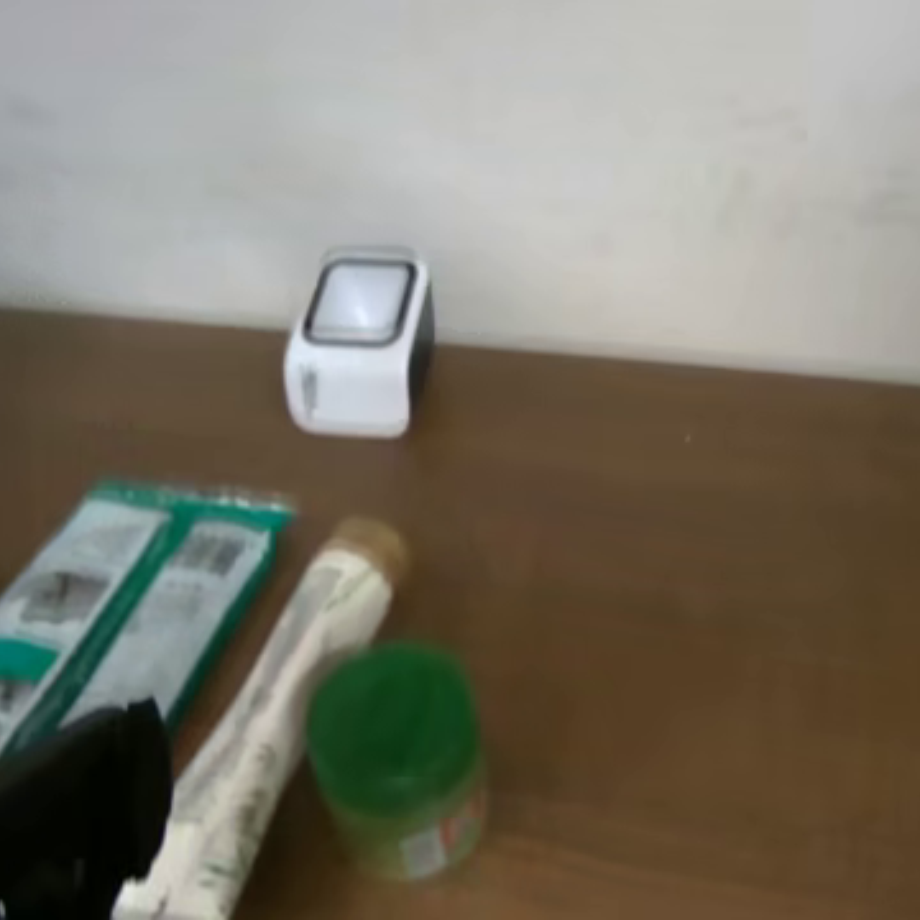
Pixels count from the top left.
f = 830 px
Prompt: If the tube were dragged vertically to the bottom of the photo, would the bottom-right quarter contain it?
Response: no

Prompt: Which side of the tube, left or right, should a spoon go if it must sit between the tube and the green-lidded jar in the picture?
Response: right

